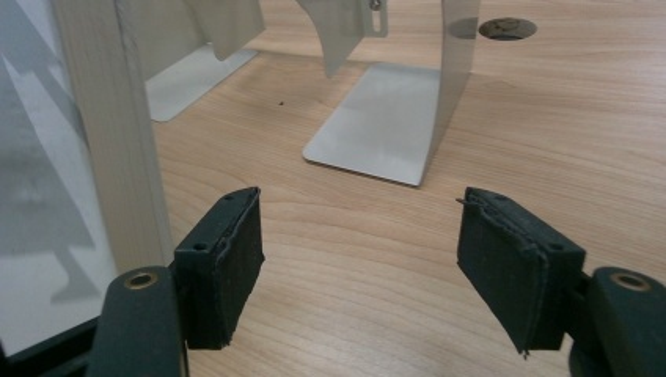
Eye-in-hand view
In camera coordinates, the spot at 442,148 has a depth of 0.22 metres.
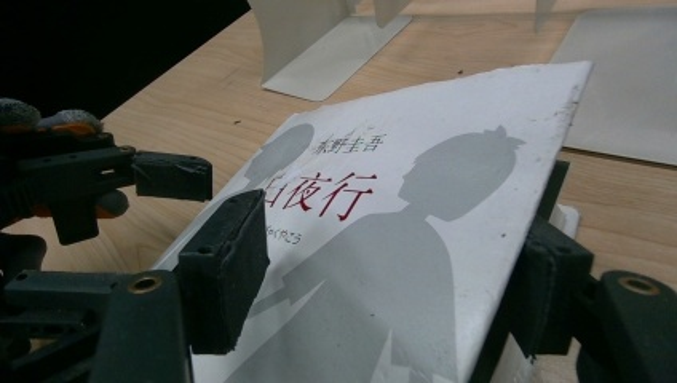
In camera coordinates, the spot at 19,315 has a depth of 0.10 metres.
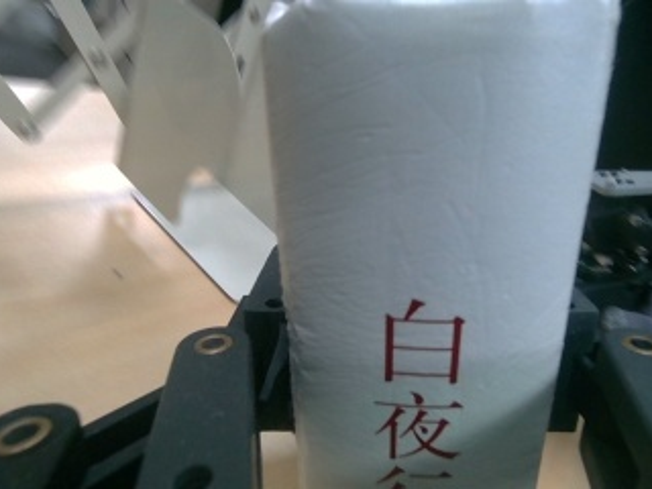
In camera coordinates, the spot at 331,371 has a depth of 0.07 metres.
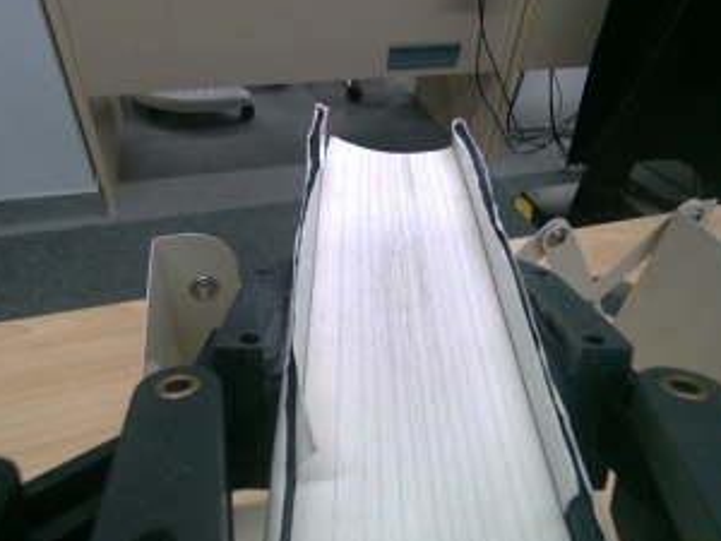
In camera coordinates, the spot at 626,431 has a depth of 0.07 metres.
